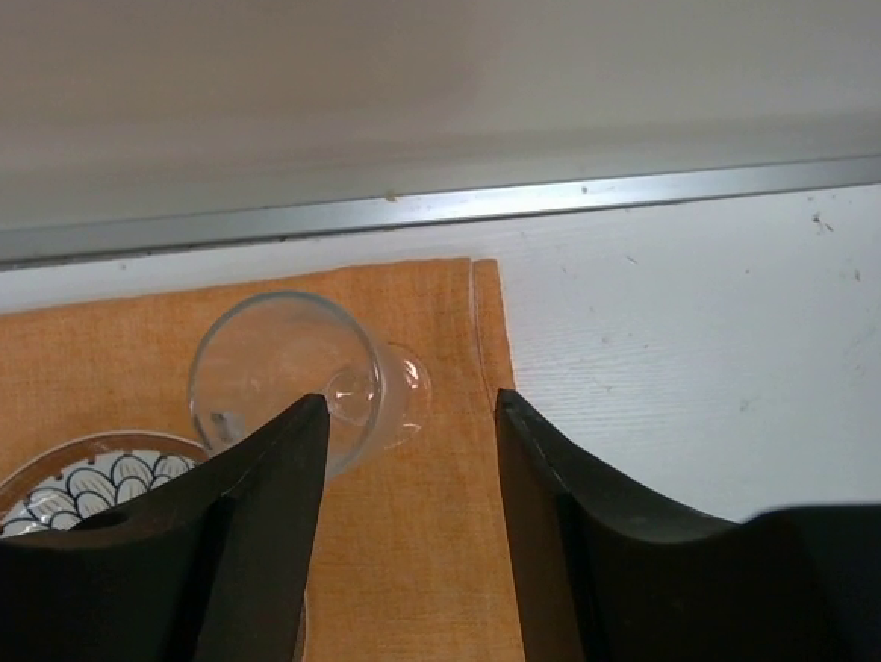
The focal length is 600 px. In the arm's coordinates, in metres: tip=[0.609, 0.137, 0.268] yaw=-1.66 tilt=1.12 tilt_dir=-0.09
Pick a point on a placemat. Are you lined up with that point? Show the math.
Placemat: pixel (412, 590)
Where the gripper would land if it went straight down: (423, 441)
Error right in the image ≈ -0.007 m
Error up in the image ≈ -0.085 m
Image right, in the arm's axes = (cos(yaw), sin(yaw)) = (cos(-1.66), sin(-1.66)) = (-0.089, -0.996)
Image up, in the arm's axes = (-sin(yaw), cos(yaw)) = (0.996, -0.089)
Move = error right × image right + error up × image up = -0.007 × (-0.089, -0.996) + (-0.085) × (0.996, -0.089) = (-0.084, 0.015) m
Goal = tip + move = (0.609, 0.137) + (-0.084, 0.015) = (0.525, 0.152) m
Distance to move = √((-0.084)² + 0.015²) = 0.085 m
Lined up (within 0.02 m)? 0.085 ≥ 0.02, so no
